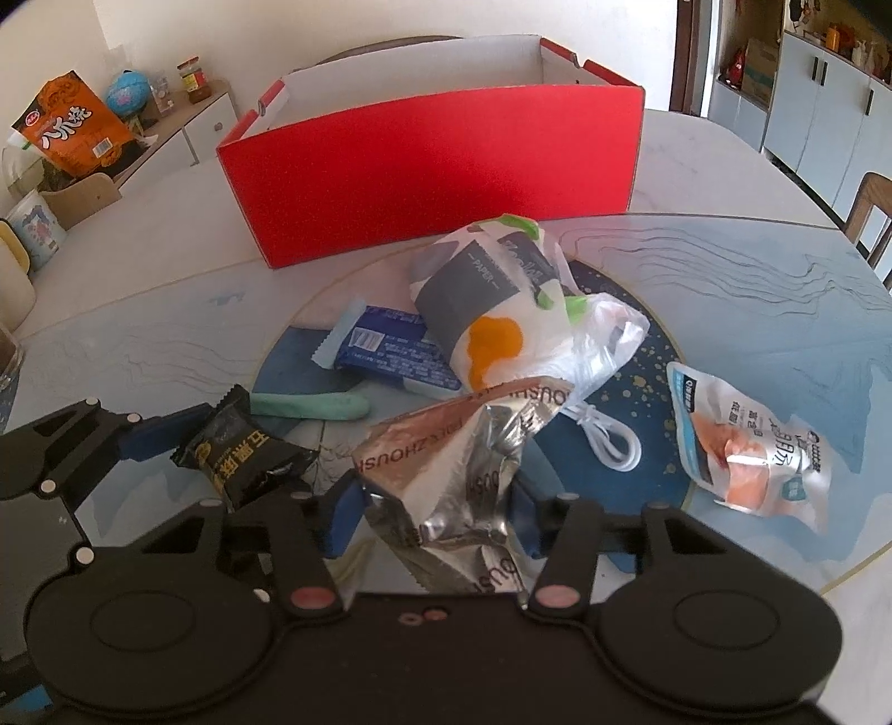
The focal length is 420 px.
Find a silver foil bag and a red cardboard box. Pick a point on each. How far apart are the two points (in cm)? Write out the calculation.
Silver foil bag: at (438, 469), depth ≈ 11.8 cm
Red cardboard box: at (410, 142), depth ≈ 21.7 cm
Offset in the image plane ≈ 16.7 cm
Depth offset = 21.7 - 11.8 = 9.9 cm
Distance = sqrt(offset in the image plane^2 + depth offset^2) = sqrt(16.7^2 + 9.9^2) = 19.4 cm
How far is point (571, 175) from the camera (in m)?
0.247
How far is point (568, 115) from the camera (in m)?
0.207
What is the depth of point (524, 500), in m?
0.109
